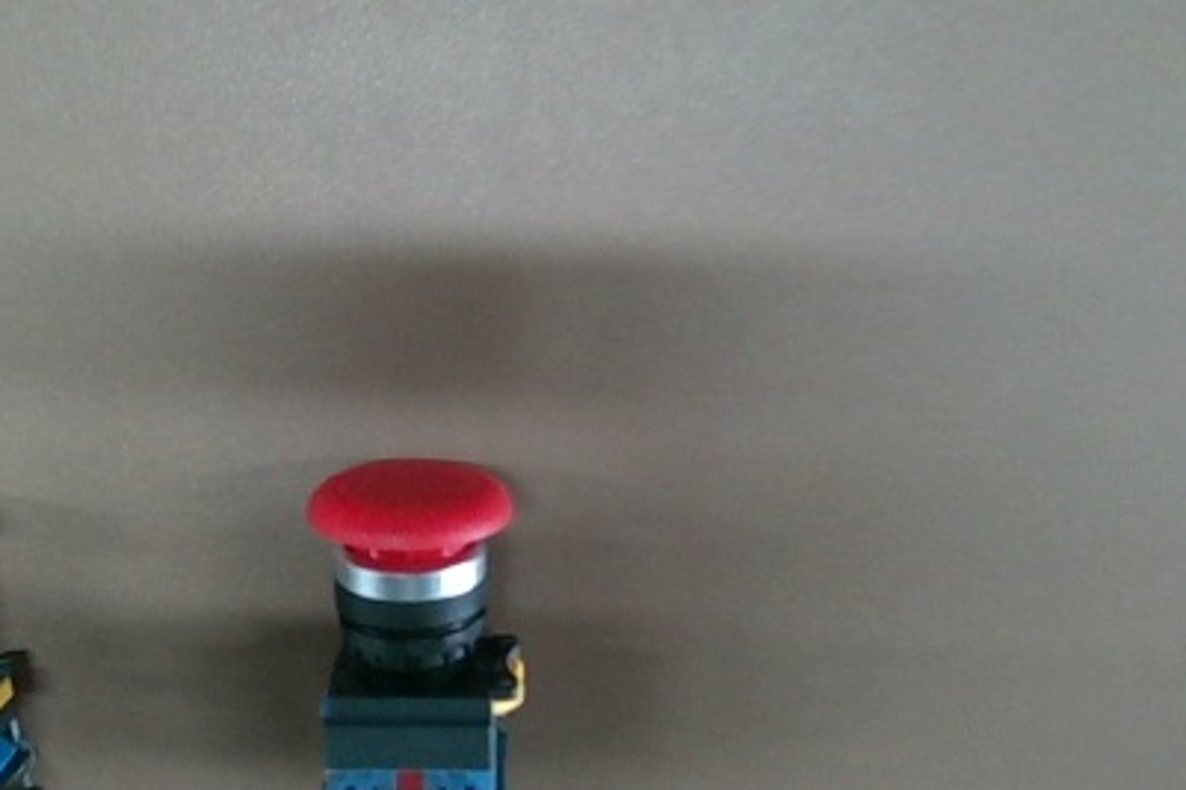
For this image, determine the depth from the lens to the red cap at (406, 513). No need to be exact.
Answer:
Approx. 8 inches
